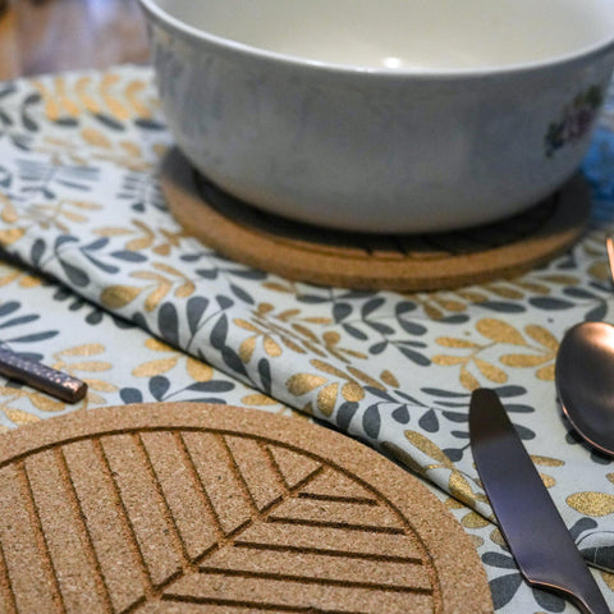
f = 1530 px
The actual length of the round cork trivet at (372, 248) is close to 17 cm.
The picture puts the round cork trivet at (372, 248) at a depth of 68 cm.
